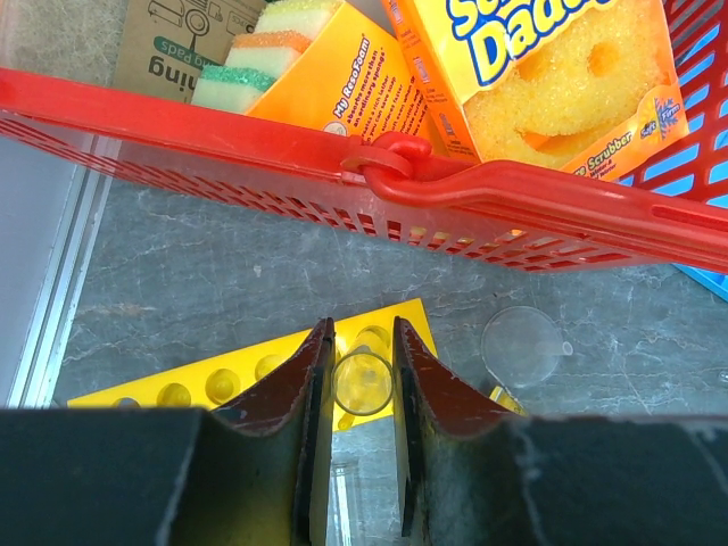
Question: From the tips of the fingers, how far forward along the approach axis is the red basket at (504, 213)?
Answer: 1.7 cm.

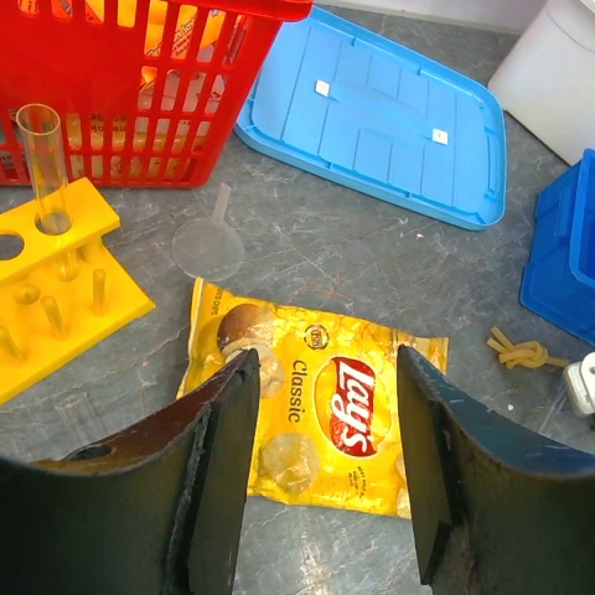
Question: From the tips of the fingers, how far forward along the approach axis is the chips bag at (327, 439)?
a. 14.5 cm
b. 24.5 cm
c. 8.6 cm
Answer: c. 8.6 cm

